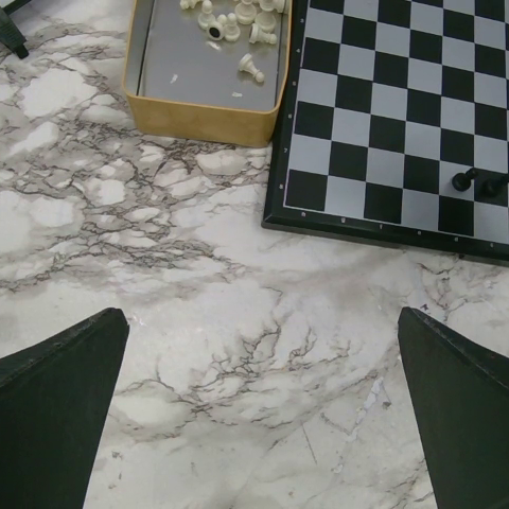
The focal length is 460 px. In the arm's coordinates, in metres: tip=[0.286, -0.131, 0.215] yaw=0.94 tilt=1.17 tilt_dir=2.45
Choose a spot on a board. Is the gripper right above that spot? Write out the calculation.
Board: pixel (429, 80)
Where the gripper would land: (232, 364)
Offset right in the picture ≈ 0.167 m
Offset up in the picture ≈ 0.247 m
Picture right, in the arm's axes = (cos(yaw), sin(yaw)) = (cos(0.94), sin(0.94)) = (0.590, 0.808)
Picture up, in the arm's axes = (-sin(yaw), cos(yaw)) = (-0.808, 0.590)
Move = offset right × picture right + offset up × picture up = 0.167 × (0.590, 0.808) + 0.247 × (-0.808, 0.590) = (-0.101, 0.281) m
Goal = tip + move = (0.286, -0.131) + (-0.101, 0.281) = (0.185, 0.150) m
Length of the move = √((-0.101)² + 0.281²) = 0.299 m
Lined up (within 0.02 m)? 0.299 ≥ 0.02, so no
